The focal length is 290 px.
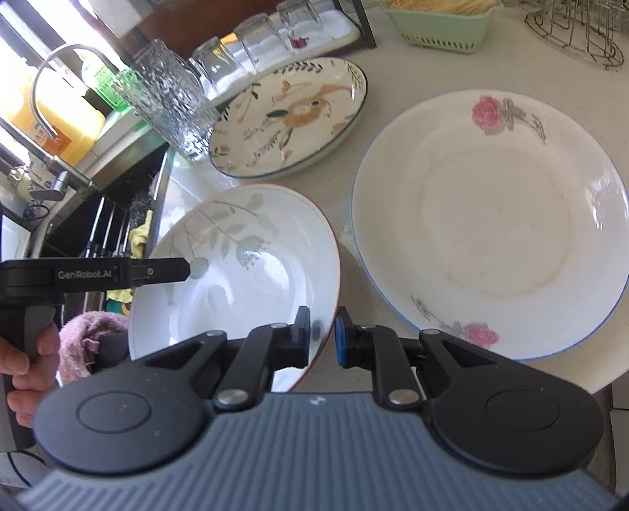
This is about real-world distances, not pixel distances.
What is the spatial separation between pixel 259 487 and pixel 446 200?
200 millimetres

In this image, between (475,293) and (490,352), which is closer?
(490,352)

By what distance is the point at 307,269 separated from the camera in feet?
0.573

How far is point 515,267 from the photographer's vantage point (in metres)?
0.155

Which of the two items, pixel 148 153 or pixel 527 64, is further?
pixel 148 153

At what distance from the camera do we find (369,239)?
175 mm

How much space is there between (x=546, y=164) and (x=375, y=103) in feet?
0.572

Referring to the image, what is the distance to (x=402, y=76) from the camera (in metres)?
0.273

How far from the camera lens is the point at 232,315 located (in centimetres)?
19.0

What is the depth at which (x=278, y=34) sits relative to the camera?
336 millimetres

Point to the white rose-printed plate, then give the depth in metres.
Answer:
[491, 220], 0.173 metres

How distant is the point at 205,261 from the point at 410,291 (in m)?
0.147

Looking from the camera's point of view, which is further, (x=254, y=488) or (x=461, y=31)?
(x=461, y=31)

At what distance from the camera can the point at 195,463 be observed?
1.34 inches

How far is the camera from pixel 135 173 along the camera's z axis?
1.509 feet

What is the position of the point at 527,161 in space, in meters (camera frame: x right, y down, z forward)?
(0.161, -0.062, 0.177)

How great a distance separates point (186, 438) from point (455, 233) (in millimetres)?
186

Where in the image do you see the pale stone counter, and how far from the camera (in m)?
[425,67], 0.268 m

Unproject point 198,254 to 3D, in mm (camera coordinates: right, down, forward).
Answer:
(-92, 10, 210)
